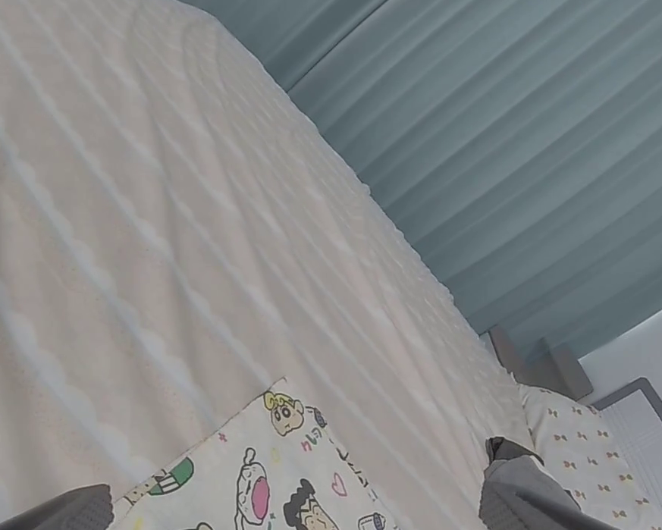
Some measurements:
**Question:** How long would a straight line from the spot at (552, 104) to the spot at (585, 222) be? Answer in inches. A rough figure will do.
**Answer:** It's about 19 in.

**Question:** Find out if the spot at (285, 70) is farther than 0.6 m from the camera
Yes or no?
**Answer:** Yes

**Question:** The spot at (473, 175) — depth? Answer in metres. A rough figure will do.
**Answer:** The depth is 1.42 m.

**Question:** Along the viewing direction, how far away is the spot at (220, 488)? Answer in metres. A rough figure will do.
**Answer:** 0.23 m or so.

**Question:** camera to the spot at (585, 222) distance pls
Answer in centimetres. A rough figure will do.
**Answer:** 141 cm.

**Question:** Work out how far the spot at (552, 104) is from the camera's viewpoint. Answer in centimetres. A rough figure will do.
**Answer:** Close to 128 cm.

